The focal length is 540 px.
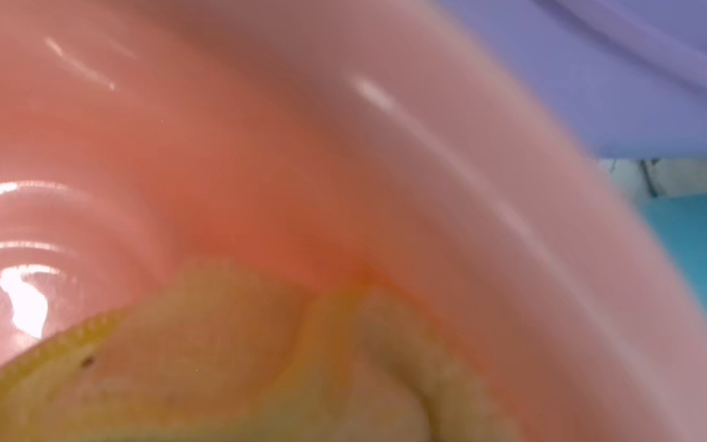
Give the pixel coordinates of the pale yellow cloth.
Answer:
(272, 402)

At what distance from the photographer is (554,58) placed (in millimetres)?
300

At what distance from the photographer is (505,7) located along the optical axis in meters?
0.316

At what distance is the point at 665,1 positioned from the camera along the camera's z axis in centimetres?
25.9

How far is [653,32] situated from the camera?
254 mm
